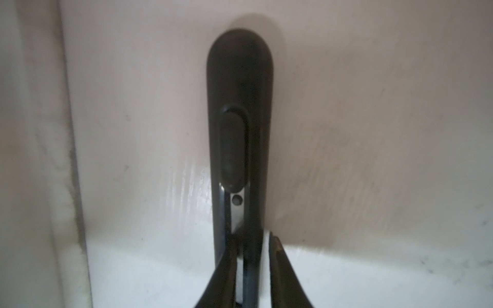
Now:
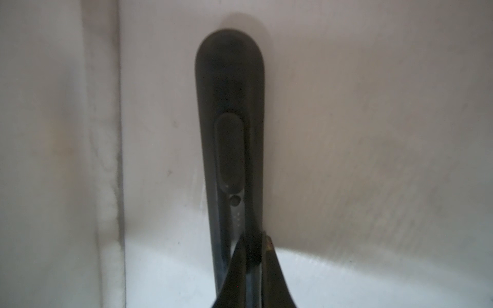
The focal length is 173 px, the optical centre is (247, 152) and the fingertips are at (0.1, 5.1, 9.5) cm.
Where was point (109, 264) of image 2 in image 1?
[70, 268]
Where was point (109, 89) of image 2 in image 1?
[55, 83]
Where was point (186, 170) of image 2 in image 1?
[143, 164]
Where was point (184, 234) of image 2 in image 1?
[147, 230]
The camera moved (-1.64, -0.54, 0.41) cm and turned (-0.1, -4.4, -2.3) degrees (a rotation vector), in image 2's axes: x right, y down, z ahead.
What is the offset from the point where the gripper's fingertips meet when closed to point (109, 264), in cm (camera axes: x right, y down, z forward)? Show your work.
Match in image 1: (70, 268)
Lens distortion: small
With the camera's turn undone = (70, 268) rotated by (0.1, 4.4, 2.3) degrees = (91, 253)
Shift in x = 91 - 109 = -18 px
Pixels from centre = 91 - 247 = -156 px
Depth = (focal length · move right - pixels from centre · move ahead) / shift = (173 · (-1.64) - (-156) · 0.41) / (-18) = (-283.72 - (-63.96)) / (-18) = -219.76 / (-18) = 12.2 cm
Right of the camera ≈ -9.8 cm
Down from the camera ≈ 7.4 cm
Offset = (right, down, depth) - fingertips = (-9.8, 7.4, 12.2) - (0.1, 5.1, 9.5) = (-9.9, 2.3, 2.7) cm
Would closing now pinch that exact spot? no
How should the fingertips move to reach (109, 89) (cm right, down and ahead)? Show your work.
Match in image 1: (55, 83)
Lens distortion: small
With the camera's turn undone = (55, 83) rotated by (0.1, 4.4, 2.3) degrees = (85, 81)
Shift in x = 85 - 109 = -24 px
Pixels from centre = 85 - 247 = -162 px
Depth = (focal length · move right - pixels from centre · move ahead) / shift = (173 · (-1.64) - (-162) · 0.41) / (-24) = (-283.72 - (-66.42)) / (-24) = -217.3 / (-24) = 9.1 cm
Right of the camera ≈ -7.3 cm
Down from the camera ≈ -3.1 cm
Offset = (right, down, depth) - fingertips = (-7.3, -3.1, 9.1) - (0.1, 5.1, 9.5) = (-7.4, -8.2, -0.4) cm
Would closing now pinch that exact spot? no
